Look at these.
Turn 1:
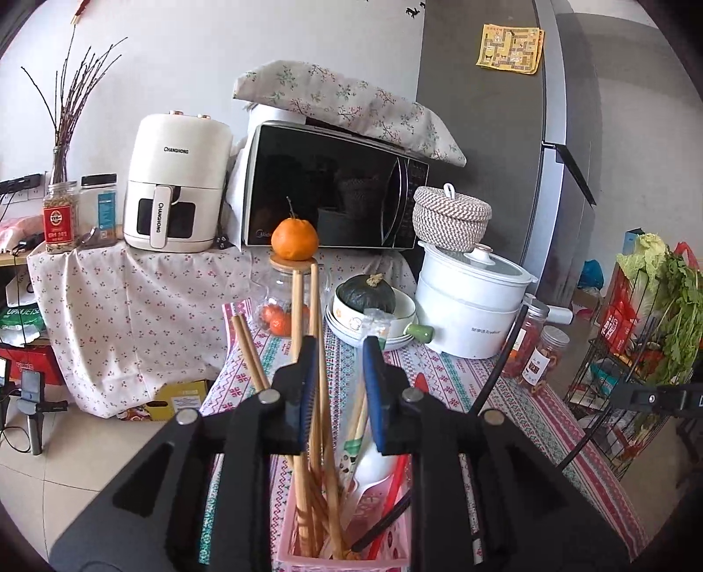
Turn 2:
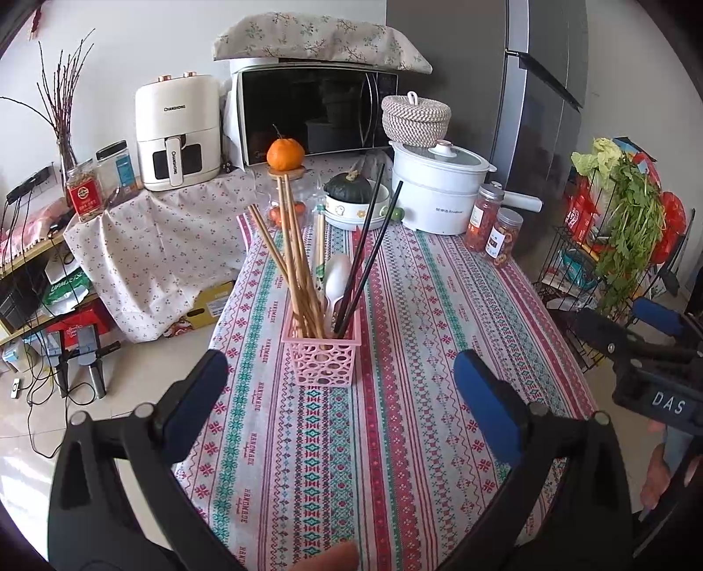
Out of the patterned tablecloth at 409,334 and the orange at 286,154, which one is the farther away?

The farther one is the orange.

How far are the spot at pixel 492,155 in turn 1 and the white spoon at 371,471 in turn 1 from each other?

Just about 80.7 centimeters.

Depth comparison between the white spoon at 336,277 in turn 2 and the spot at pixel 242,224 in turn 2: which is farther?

The spot at pixel 242,224 in turn 2 sits farther back.

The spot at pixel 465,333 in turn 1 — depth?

Looks like 42.8 centimeters.

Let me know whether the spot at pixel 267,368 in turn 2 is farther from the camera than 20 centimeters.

yes

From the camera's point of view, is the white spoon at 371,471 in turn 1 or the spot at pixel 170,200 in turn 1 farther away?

The spot at pixel 170,200 in turn 1 is the farther one.

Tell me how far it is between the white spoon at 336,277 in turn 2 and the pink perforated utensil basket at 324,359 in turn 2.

Just about 8.9 centimeters.

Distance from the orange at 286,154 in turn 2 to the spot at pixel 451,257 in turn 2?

Straight line: 40.1 centimeters.

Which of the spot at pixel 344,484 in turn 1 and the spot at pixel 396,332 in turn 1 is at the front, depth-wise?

That's the spot at pixel 344,484 in turn 1.

